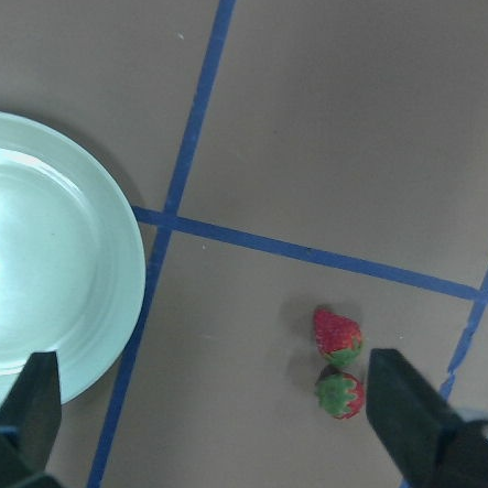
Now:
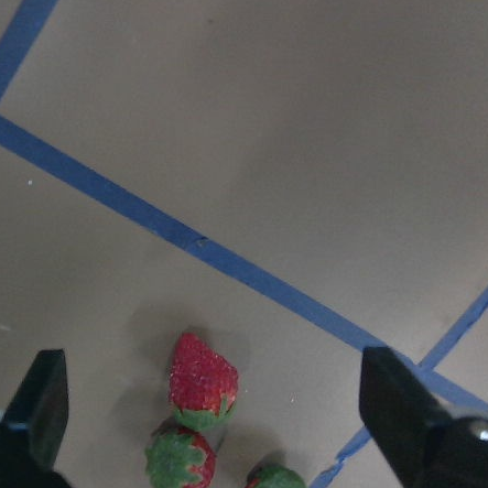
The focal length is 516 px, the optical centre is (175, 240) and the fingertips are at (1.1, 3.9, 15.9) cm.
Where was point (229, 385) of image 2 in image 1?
[355, 330]
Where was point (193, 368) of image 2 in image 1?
[329, 327]
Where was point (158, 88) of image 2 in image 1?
[258, 175]
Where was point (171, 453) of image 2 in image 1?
[332, 387]
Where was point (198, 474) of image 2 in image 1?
[354, 394]
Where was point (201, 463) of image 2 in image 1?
[353, 387]
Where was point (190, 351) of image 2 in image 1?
[323, 319]
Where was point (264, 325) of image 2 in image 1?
[365, 291]
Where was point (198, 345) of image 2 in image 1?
[327, 313]
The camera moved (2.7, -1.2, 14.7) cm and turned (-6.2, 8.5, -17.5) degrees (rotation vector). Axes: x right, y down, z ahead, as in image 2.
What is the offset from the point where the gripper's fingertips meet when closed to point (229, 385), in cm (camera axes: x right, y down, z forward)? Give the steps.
Match in image 1: (355, 330)
Lens distortion: small
Without the rotation = (355, 330) rotated by (6.2, -8.5, 17.5) degrees = (247, 308)
Parallax in y = 308 - 385 = -77 px
Pixels from centre = 308 - 240 = 68 px
Depth = (focal length * move down - pixels from centre * move ahead) / parallax = (516 * (-1.2) - 68 * 14.7) / (-77) = (-619.2 - 999.6) / (-77) = -1618.8 / (-77) = 21.0 cm
Right of the camera = (x - centre x) * depth / focal length = (229 - 175) * 21.0 / 516 = 2.2 cm
Down from the camera = (y - centre y) * depth / focal length = (385 - 240) * 21.0 / 516 = 5.9 cm
From the fingertips = (right, down, depth) - fingertips = (2.2, 5.9, 21.0) - (1.1, 3.9, 15.9) = (1.1, 2.0, 5.1) cm
If I closed now, would that point be between the fingertips? no
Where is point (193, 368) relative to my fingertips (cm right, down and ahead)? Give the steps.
Match in image 1: (329, 327)
Lens distortion: small
Without the rotation = (329, 327) rotated by (6.2, -8.5, 17.5) degrees = (225, 298)
Parallax in y = 298 - 368 = -70 px
Pixels from centre = 298 - 240 = 58 px
Depth = (focal length * move down - pixels from centre * move ahead) / parallax = (516 * (-1.2) - 58 * 14.7) / (-70) = (-619.2 - 852.6) / (-70) = -1471.8 / (-70) = 21.0 cm
Right of the camera = (x - centre x) * depth / focal length = (193 - 175) * 21.0 / 516 = 0.7 cm
Down from the camera = (y - centre y) * depth / focal length = (368 - 240) * 21.0 / 516 = 5.2 cm
From the fingertips = (right, down, depth) - fingertips = (0.7, 5.2, 21.0) - (1.1, 3.9, 15.9) = (-0.4, 1.3, 5.1) cm
If I closed now, would that point be between the fingertips? no
